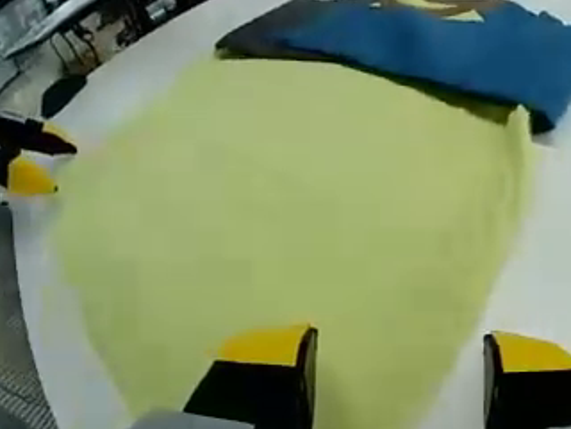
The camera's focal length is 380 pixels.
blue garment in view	yes
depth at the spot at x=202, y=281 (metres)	0.190
